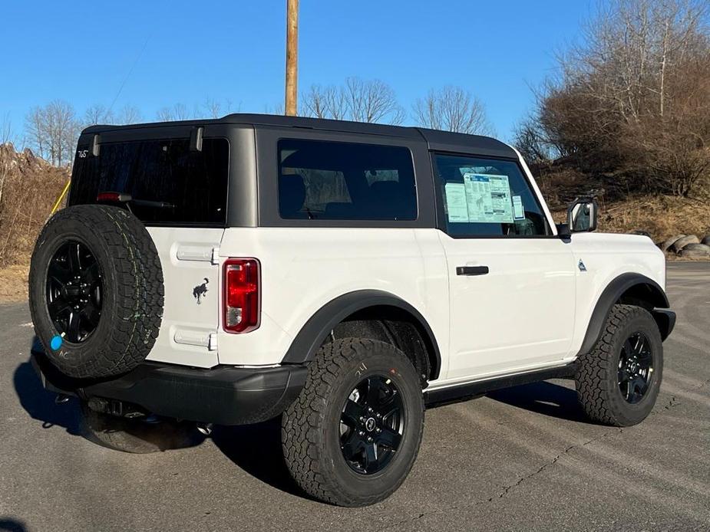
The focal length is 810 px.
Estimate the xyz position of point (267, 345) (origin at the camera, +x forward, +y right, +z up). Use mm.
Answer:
(3826, -414, -376)

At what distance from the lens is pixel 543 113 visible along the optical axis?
41.0 m

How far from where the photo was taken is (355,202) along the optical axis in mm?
4465

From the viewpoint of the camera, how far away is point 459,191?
5.03m

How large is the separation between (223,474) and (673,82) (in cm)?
3285

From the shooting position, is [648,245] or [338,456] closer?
[338,456]

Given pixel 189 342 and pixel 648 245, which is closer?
pixel 189 342

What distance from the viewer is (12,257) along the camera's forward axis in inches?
672

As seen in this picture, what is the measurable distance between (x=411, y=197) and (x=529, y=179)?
123 cm

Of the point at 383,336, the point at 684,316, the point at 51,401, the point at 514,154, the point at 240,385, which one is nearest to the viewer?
the point at 240,385

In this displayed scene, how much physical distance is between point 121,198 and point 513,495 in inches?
104

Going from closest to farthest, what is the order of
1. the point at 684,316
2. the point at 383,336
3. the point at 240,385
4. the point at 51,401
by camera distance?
the point at 240,385 → the point at 383,336 → the point at 51,401 → the point at 684,316

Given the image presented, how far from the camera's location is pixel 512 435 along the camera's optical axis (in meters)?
5.63

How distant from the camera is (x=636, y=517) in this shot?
4.10 metres

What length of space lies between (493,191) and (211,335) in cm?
227

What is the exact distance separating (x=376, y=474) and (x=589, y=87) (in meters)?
34.9

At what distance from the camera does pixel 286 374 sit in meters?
3.83

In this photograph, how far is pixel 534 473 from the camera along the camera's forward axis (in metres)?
4.79

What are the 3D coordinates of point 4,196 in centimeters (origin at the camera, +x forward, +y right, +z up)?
(1698, -735, 146)

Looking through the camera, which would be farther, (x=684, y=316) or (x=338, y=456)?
(x=684, y=316)

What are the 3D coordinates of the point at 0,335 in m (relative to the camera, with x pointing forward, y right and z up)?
(9.72, -4.26, -0.83)

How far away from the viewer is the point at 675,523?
402 cm

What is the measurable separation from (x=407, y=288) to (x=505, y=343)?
100 cm
